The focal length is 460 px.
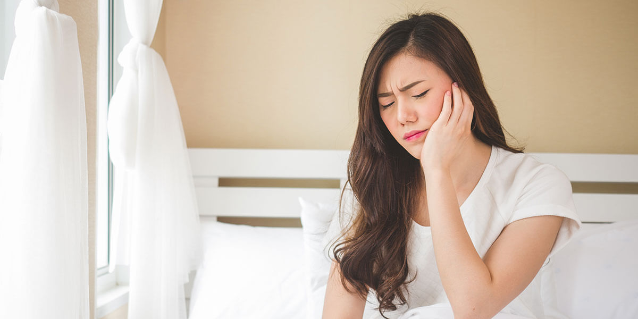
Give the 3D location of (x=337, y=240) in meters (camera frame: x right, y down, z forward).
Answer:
(0.05, 0.23, 1.32)

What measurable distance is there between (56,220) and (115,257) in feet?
1.84

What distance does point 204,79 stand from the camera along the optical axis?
2.25 m

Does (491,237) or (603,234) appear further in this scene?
(603,234)

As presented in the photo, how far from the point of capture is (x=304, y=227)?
6.02 ft

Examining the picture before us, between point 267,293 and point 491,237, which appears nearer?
point 491,237

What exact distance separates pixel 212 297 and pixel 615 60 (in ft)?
6.78

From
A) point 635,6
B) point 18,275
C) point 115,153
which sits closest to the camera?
point 18,275

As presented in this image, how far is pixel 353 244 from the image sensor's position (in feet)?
4.14

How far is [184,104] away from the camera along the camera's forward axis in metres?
2.26

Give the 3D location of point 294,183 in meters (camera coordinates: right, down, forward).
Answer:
(-0.12, 0.12, 2.26)

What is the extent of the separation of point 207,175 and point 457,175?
49.7 inches

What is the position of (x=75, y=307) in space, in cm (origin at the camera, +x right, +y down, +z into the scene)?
(-57, 35, 108)

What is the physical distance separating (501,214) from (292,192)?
1.13 m

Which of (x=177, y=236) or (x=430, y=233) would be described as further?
(x=177, y=236)

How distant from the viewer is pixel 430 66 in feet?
3.69

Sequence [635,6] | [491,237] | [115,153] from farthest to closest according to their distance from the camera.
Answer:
[635,6] > [115,153] > [491,237]

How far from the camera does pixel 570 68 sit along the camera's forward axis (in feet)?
7.06

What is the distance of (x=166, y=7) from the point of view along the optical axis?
2252mm

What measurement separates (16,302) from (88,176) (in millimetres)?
428

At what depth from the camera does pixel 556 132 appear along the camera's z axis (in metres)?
2.17

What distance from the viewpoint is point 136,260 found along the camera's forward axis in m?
1.50

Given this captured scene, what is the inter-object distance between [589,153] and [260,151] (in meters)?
1.52
